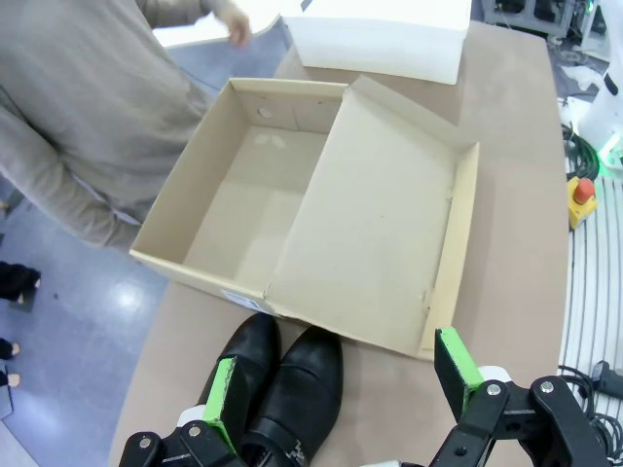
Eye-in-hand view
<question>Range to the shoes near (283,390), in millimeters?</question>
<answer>Approx. 396 millimeters</answer>
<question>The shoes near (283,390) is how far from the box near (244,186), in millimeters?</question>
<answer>Approx. 351 millimeters</answer>
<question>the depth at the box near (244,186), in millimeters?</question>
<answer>Approx. 591 millimeters</answer>
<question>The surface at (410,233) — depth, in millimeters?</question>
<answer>Approx. 466 millimeters</answer>
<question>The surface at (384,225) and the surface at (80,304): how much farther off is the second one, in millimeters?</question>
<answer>Approx. 1123 millimeters</answer>
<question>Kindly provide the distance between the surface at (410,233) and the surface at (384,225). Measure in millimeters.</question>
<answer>Approx. 44 millimeters</answer>
